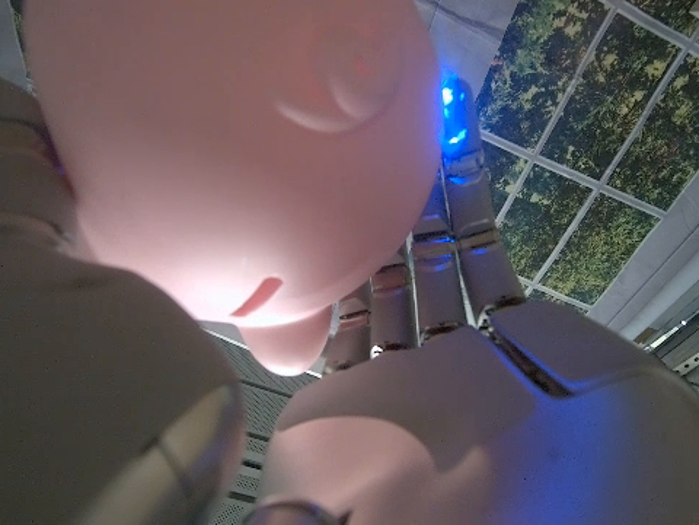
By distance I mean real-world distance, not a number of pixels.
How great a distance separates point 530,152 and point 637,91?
0.168 metres

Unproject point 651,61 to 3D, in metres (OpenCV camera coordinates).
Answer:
(0.454, -0.276, 0.461)

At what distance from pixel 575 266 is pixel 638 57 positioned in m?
0.328

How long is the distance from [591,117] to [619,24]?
11.3cm

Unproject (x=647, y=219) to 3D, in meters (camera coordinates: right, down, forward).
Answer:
(0.550, -0.073, 0.562)

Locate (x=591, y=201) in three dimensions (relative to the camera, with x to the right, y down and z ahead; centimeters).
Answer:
(43.8, -10.0, 55.8)

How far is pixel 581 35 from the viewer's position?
1.487 ft

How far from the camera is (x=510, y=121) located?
512 millimetres

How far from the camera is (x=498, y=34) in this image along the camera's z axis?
18.10 inches

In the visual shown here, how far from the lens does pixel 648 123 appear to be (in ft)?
1.627

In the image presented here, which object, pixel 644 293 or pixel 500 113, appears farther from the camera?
pixel 644 293

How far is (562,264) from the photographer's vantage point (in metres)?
0.618

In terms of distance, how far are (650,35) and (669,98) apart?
9.8 centimetres

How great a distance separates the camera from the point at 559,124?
0.508m

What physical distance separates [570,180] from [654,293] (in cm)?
30.4

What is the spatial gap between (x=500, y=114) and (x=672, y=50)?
25.1 centimetres

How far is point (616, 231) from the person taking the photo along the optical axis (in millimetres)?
578

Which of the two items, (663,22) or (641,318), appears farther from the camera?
(641,318)

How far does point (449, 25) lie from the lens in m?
0.456

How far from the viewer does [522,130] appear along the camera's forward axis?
1.695 feet

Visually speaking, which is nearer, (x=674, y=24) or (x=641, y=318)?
(x=674, y=24)
